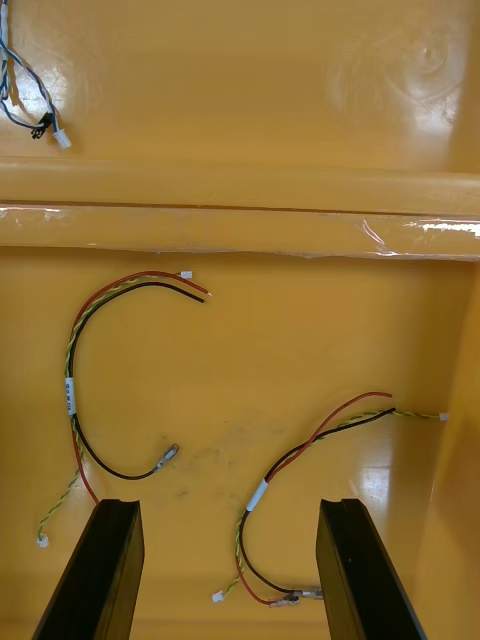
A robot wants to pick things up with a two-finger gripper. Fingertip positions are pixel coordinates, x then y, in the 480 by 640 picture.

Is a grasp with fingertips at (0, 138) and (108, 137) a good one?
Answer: Yes

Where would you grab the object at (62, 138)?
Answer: [[3, 134], [104, 134]]

